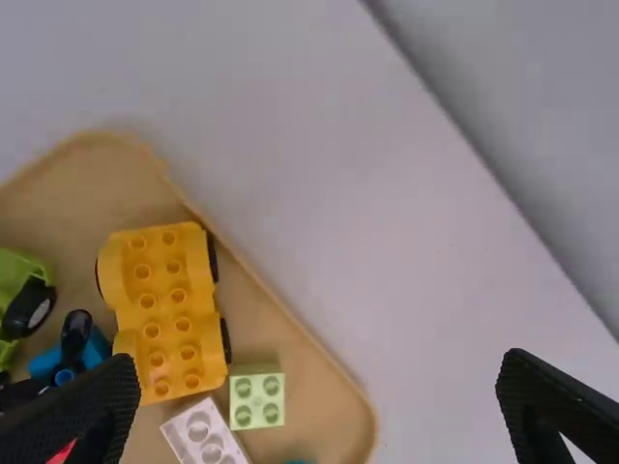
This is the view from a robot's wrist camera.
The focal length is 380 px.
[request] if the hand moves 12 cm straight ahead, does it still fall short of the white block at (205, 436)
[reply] no
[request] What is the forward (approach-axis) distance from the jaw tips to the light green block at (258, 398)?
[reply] 8.9 cm in the pointing direction.
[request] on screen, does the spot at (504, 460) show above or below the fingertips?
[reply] In the photo, the spot at (504, 460) is below the fingertips.
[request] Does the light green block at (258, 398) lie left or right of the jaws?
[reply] Hmm, left.
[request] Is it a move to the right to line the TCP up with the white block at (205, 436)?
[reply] no
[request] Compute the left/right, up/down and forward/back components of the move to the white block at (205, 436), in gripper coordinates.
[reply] It's 6.7 cm left, 13.2 cm down and 7.7 cm forward in the gripper's frame.
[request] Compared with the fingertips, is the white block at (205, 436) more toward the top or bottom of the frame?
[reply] The white block at (205, 436) is closer to the bottom edge than the fingertips.
